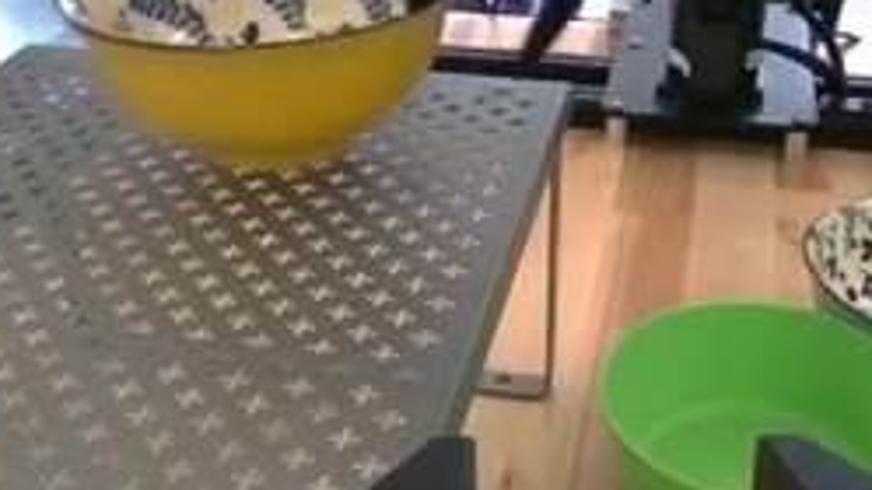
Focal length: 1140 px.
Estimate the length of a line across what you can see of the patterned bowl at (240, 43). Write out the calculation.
Physical size ~ 9.8 cm
Endpoints: (89, 43), (436, 43)
Apparent size = 436 - 89 = 347 px
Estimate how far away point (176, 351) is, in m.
0.278
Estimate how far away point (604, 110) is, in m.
0.698
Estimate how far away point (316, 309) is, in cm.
29.3
